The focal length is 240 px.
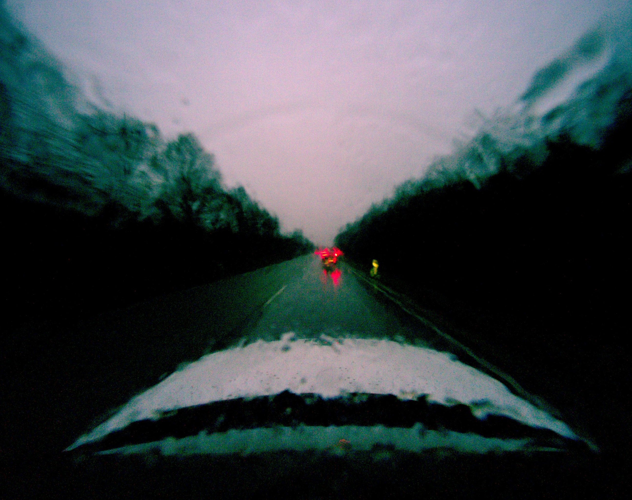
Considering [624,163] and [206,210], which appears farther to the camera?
[206,210]

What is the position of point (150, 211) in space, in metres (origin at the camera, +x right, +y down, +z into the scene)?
(-11.08, -2.39, 15.41)

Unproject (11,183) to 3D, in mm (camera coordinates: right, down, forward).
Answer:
(-11229, -2310, 8588)

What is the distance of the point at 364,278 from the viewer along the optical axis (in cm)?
1262

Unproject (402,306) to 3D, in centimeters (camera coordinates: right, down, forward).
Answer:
(223, 156, 642)

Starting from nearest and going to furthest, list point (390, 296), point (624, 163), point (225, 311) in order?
point (225, 311) → point (390, 296) → point (624, 163)

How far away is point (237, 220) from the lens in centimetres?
3099

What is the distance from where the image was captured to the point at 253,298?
7906 millimetres

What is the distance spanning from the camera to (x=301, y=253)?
6485 cm

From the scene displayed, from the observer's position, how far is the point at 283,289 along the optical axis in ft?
30.8

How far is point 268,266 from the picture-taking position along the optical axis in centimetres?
2357

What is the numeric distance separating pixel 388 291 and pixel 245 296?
5230mm

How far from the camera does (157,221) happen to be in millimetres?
14703

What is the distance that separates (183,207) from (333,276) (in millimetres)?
16218

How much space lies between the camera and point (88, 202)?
10.8 metres

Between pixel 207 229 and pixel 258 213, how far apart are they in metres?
19.1

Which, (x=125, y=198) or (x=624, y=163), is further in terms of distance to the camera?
(x=125, y=198)

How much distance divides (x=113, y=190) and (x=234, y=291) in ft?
49.2

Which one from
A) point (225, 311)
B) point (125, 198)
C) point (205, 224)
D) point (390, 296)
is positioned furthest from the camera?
point (205, 224)

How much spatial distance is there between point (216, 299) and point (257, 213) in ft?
113

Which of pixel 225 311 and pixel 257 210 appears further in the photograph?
pixel 257 210

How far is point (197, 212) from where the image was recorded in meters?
23.7

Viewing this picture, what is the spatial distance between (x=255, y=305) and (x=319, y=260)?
55.5 feet
